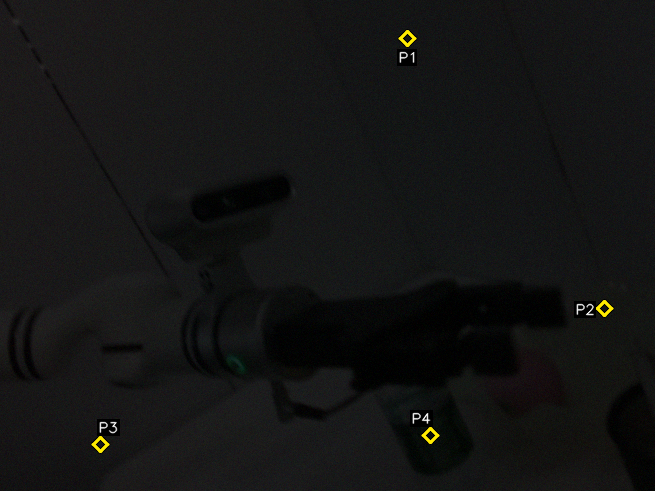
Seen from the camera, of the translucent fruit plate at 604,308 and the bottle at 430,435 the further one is the translucent fruit plate.
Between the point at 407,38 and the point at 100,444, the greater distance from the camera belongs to the point at 100,444.
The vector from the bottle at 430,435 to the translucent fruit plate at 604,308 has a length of 243 millimeters.
